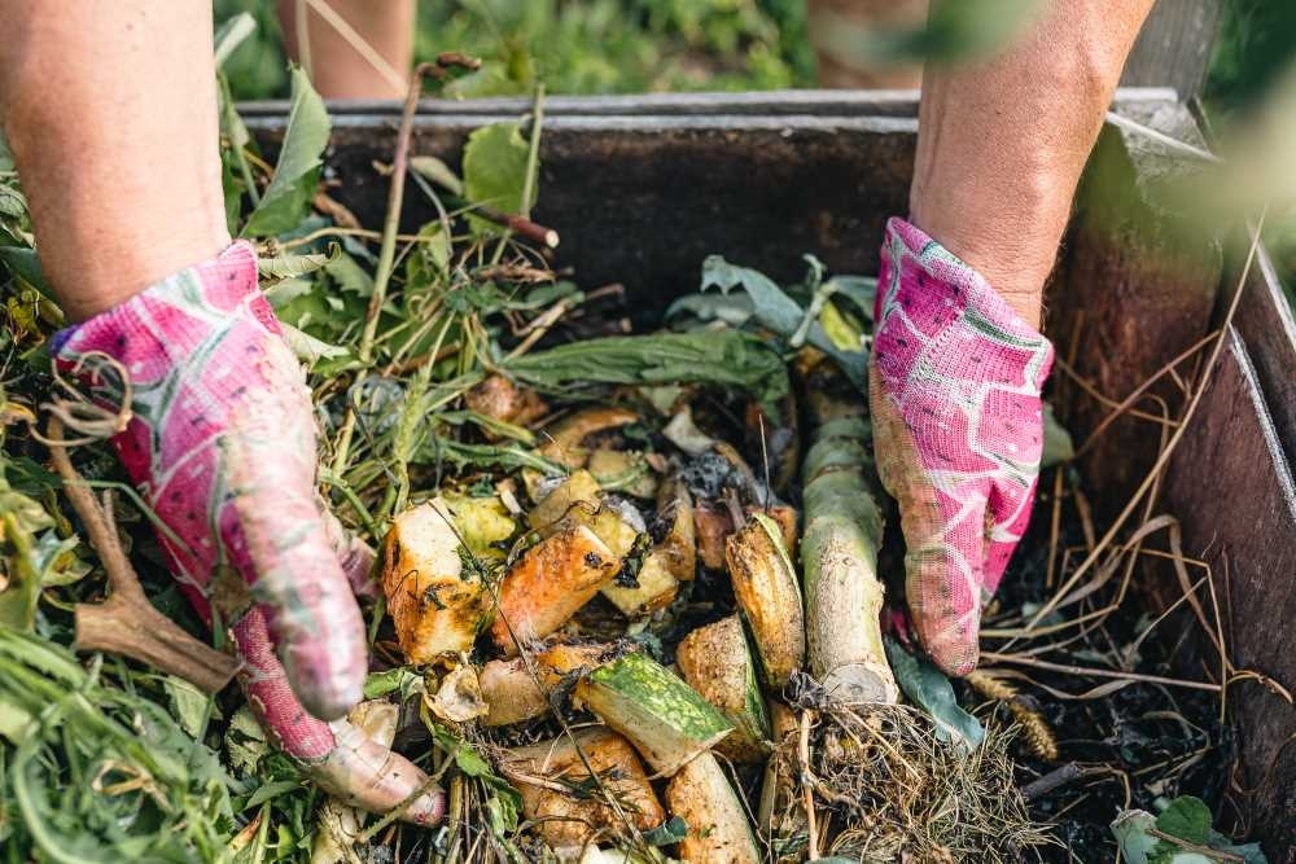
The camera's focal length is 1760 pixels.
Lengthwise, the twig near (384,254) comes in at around 0.18 meters.
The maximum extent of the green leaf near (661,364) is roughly 0.12 meters.
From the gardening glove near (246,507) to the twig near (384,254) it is 0.23 meters.
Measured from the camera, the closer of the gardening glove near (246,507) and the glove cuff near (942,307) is the gardening glove.
